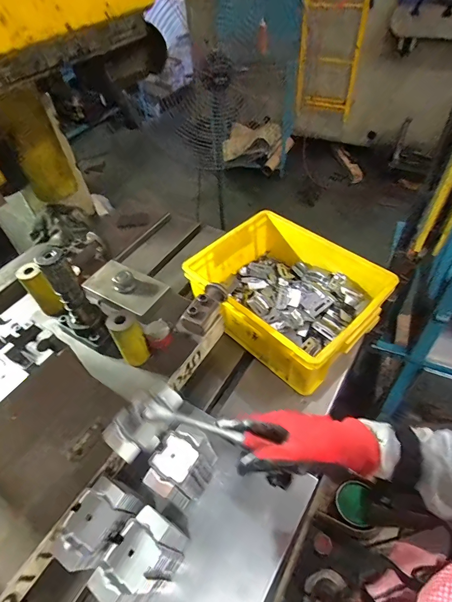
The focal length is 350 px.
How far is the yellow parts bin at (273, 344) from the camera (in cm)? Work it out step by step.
Edges: (224, 234), (356, 344)
Real span ~ 34.9 cm
Span in pixels = sqrt((356 - 224)**2 + (344 - 234)**2) = 172 px
Distance from the camera = focal length * real span / span in pixels = 350 * 34.9 / 172 = 71.0 cm
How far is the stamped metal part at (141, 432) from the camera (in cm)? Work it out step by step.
Edges: (175, 391), (116, 454)
Real span ~ 10.2 cm
Span in pixels = sqrt((175 - 116)**2 + (454 - 391)**2) = 86 px
Distance from the camera = focal length * real span / span in pixels = 350 * 10.2 / 86 = 41.5 cm
